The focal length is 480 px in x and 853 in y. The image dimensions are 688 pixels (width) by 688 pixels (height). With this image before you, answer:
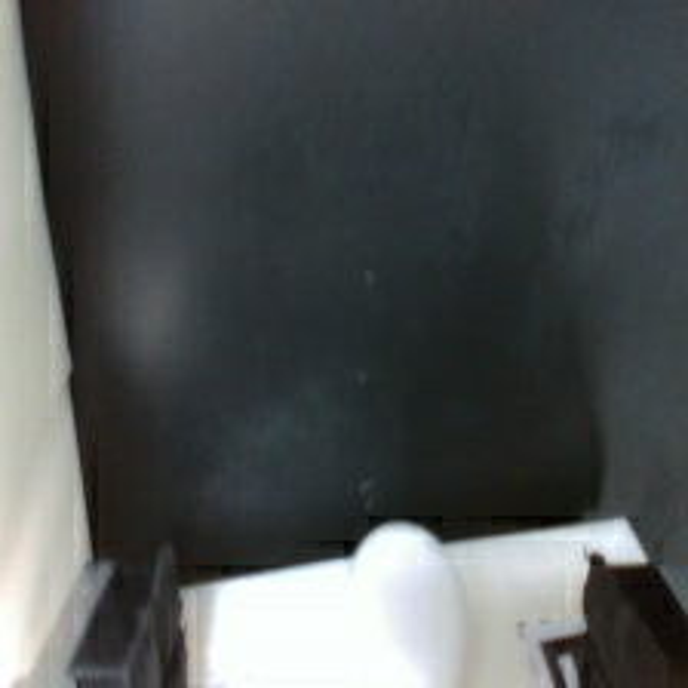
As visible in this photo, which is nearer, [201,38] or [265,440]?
[201,38]

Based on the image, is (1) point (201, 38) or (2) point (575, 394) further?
(2) point (575, 394)

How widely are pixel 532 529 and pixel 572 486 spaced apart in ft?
0.04

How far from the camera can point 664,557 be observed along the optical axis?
121 mm

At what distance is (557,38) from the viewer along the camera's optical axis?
8.2 centimetres

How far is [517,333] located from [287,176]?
49 mm

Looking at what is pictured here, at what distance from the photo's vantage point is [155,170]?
0.08 meters

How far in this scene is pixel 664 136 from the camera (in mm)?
90

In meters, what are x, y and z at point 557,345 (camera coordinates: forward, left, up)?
(0.099, -0.043, -0.001)

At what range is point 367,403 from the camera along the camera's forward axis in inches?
3.82

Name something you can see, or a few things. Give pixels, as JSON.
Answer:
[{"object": "rounded knob", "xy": [400, 578]}]

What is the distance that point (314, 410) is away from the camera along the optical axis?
96mm

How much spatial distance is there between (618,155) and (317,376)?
0.06 metres

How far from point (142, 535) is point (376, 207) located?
6.0cm

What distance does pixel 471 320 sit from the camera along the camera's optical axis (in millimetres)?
95

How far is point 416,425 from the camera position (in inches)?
3.94

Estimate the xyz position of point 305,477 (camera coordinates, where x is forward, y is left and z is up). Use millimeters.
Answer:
(100, 9, -16)
